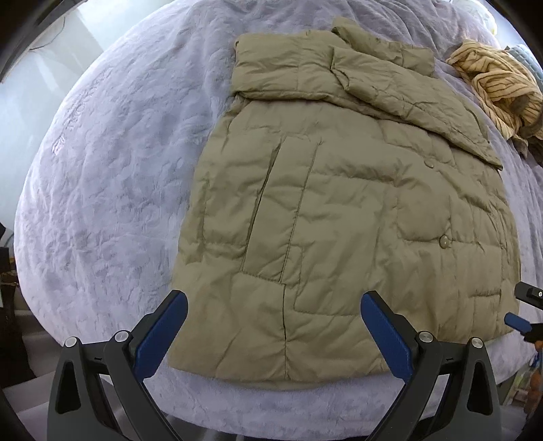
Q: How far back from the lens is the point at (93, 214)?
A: 20.4 cm
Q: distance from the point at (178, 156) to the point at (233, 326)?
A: 19.4 cm
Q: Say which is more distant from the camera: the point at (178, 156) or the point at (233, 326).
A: the point at (178, 156)
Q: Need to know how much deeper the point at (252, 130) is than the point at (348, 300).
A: 3.7 cm
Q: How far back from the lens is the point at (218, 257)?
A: 19.1 cm
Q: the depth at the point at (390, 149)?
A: 19.8 cm
